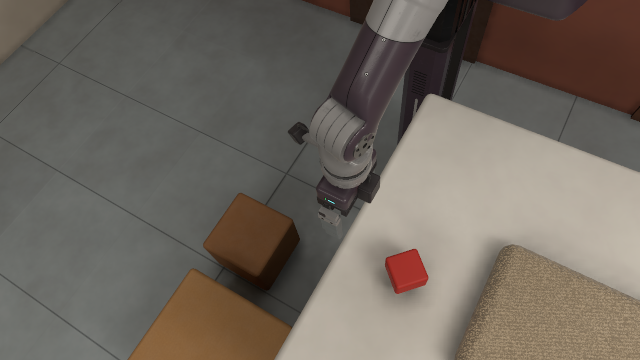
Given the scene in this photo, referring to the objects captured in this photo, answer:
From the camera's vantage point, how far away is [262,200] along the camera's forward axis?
6.490 ft

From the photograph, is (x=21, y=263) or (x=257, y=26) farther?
(x=257, y=26)

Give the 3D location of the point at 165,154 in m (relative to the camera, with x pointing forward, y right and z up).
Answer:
(2.131, -0.712, 0.118)

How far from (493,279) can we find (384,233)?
20.2 centimetres

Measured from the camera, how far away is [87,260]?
192.7cm

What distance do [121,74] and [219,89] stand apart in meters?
0.546

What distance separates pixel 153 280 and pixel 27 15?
171.4 cm

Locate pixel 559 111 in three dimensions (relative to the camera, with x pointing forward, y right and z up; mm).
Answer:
(2042, 1058, 303)

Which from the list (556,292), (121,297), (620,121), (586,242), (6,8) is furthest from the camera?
(6,8)

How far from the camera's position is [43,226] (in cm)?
201.9

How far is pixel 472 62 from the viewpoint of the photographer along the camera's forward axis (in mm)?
2201

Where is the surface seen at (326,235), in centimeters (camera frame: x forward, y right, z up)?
(188.0, 2.6, -22.6)

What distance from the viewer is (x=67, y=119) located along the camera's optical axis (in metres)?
2.277

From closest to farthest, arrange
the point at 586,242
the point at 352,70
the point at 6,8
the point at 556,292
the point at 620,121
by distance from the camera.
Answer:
1. the point at 352,70
2. the point at 556,292
3. the point at 586,242
4. the point at 620,121
5. the point at 6,8

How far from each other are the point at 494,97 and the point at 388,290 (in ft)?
5.159

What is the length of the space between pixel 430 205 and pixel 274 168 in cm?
124.7

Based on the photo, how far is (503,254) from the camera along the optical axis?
2.542ft

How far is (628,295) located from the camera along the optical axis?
2.394 ft

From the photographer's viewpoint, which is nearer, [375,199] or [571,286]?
[571,286]

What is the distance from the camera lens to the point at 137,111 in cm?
226.0

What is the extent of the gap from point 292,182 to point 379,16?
156.2 centimetres

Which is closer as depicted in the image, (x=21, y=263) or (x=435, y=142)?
(x=435, y=142)

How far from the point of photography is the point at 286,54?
7.669ft
